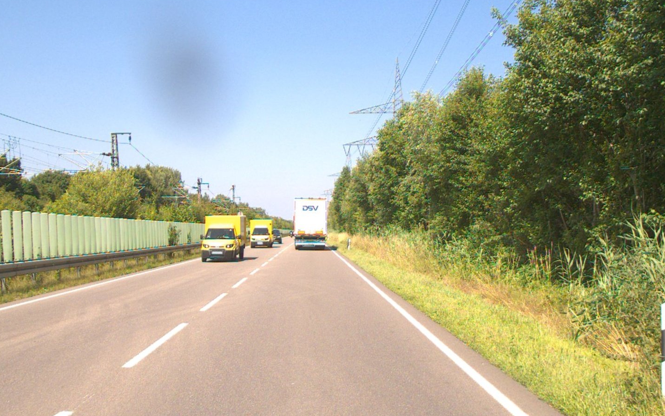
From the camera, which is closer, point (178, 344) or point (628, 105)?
point (178, 344)

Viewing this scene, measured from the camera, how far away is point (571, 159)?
59.7 ft

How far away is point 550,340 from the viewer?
10.4m

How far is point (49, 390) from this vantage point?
7205mm

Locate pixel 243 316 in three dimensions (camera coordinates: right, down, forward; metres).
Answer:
(-1.60, 1.86, 13.40)

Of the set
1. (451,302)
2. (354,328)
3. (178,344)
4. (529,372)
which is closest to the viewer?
(529,372)

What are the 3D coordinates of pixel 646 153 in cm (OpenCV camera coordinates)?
(665, -109, 1600)

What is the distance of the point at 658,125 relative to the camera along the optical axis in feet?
47.6

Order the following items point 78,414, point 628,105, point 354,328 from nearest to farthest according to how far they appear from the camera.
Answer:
point 78,414 < point 354,328 < point 628,105

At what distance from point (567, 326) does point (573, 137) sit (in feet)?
23.7

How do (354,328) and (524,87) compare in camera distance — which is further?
(524,87)

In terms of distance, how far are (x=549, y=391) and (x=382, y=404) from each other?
1.64m

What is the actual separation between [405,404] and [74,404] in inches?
116

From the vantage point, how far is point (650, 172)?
15069 millimetres

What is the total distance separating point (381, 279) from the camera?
2334cm

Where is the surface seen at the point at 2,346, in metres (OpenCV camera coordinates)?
(-4.37, 1.75, 9.84)

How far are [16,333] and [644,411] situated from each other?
888cm

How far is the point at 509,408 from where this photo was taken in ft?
21.6

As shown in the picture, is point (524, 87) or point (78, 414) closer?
point (78, 414)

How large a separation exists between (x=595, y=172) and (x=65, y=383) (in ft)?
44.5

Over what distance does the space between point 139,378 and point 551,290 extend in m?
12.1

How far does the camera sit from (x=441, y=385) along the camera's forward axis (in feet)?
24.6

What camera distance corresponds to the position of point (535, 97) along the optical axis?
18065 millimetres
